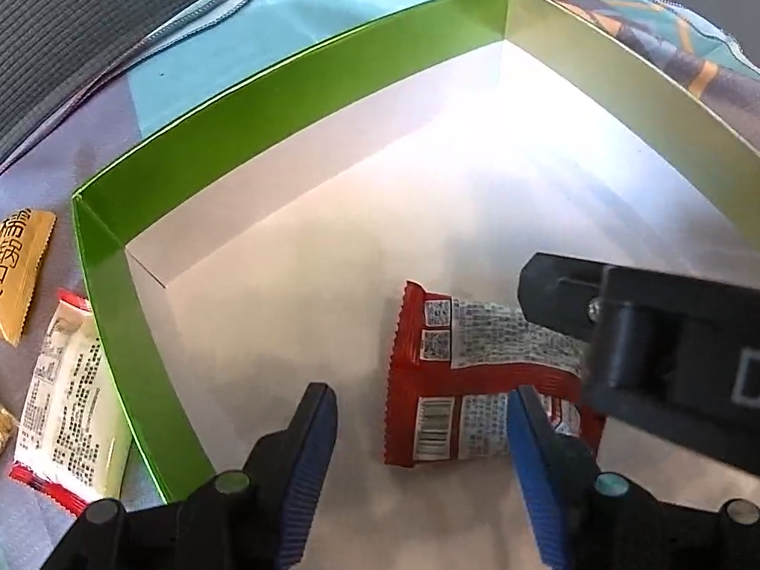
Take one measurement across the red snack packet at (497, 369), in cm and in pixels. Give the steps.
True size ≈ 5.1 cm
Endpoints: (492, 455), (502, 305)
Apparent size = √((502 − 492)² + (455 − 305)²) = 150 px
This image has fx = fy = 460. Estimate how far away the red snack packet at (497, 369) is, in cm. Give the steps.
Distance = focal length × true size / apparent size = 460 × 5.1 / 150 = 15.6 cm
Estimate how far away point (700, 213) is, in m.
0.163
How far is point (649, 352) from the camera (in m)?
0.049
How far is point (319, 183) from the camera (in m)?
0.198
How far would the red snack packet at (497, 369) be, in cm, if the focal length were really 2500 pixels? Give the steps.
Distance = focal length × true size / apparent size = 2500 × 5.1 / 150 = 85.0 cm
